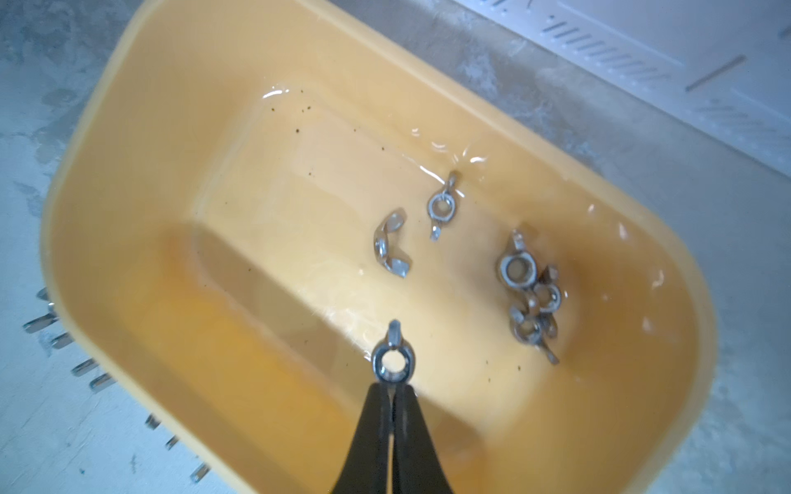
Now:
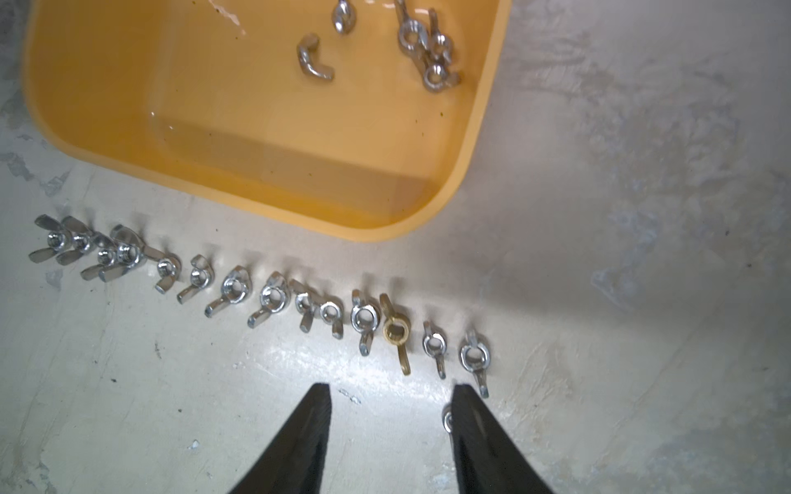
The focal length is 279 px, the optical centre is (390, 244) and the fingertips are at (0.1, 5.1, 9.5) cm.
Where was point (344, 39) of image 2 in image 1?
[434, 230]
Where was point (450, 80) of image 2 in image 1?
[542, 345]
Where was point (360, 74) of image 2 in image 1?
[440, 280]
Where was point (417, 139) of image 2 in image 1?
[481, 382]
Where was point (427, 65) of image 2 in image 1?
[521, 308]
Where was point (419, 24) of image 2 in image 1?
[530, 260]
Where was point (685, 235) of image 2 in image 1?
out of view
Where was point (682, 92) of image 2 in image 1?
out of view
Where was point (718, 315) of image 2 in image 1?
out of view
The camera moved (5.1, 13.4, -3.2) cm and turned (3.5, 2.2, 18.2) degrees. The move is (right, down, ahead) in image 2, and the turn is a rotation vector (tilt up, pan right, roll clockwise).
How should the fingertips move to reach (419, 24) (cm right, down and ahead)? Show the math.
In image 1: (530, 260)
Lens distortion: small
With the camera's turn undone = (530, 260) rotated by (-3.5, -2.2, -18.2) degrees = (518, 234)
Parallax in y = 234 − 24 = 210 px
Pixels from centre = 234 − 244 = -10 px
Depth = (focal length × move down − pixels from centre × move ahead) / parallax = (279 × 13.4 − (-10) × (-3.2)) / 210 = (3738.6 − 32) / 210 = 3706.6 / 210 = 17.7 cm
Right of the camera ≈ 1.8 cm
Down from the camera ≈ -13.1 cm
Offset = (right, down, depth) − fingertips = (1.8, -13.1, 17.7) − (0.1, 5.1, 9.5) = (1.7, -18.2, 8.2) cm
Would closing now pinch that exact spot? no
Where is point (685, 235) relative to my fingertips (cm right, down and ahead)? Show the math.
In image 1: out of view, so can't triangulate
Depth ≈ 17.8 cm
Right of the camera = (x − centre x) × depth / focal length = (685 − 390) × 17.8 / 279 = 18.8 cm
Down from the camera = (y − centre y) × depth / focal length = (235 − 244) × 17.8 / 279 = -0.6 cm
Offset = (right, down, depth) − fingertips = (18.8, -0.6, 17.8) − (0.1, 5.1, 9.5) = (18.7, -5.7, 8.3) cm
Would closing now pinch that exact spot? no
